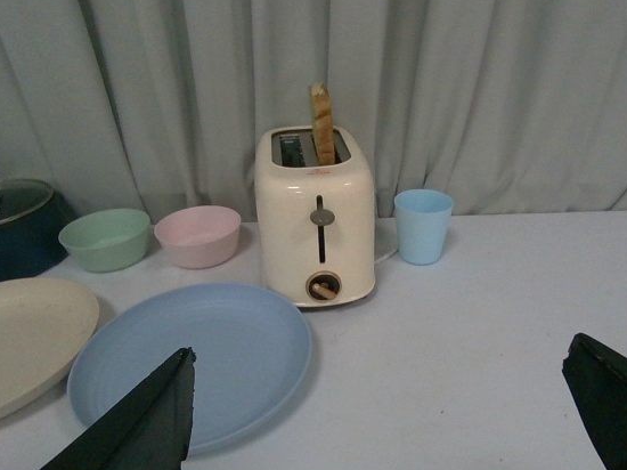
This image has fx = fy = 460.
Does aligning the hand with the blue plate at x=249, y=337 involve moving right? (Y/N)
N

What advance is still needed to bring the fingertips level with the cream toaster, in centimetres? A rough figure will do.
35 cm

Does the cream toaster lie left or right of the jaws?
left

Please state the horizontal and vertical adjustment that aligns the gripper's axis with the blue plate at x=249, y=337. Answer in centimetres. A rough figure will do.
9 cm to the left and 26 cm down

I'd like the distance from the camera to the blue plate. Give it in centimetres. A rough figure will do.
49 cm

